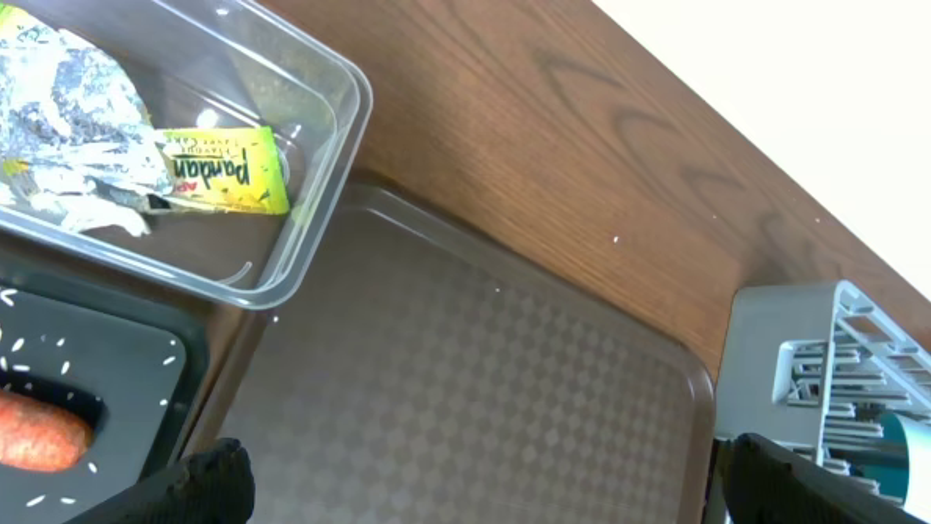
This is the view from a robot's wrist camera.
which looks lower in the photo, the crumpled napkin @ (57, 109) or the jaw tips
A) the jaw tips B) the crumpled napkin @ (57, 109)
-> A)
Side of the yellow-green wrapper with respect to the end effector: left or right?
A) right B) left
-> B)
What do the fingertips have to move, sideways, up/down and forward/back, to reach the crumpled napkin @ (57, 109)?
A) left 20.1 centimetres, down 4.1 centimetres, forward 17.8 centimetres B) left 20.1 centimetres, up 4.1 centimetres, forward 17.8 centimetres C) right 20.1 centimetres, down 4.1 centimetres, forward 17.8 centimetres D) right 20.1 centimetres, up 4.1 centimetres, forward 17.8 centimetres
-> B)
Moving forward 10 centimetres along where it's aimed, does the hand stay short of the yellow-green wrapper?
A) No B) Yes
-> B)
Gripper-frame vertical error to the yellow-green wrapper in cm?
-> Up 0.2 centimetres.
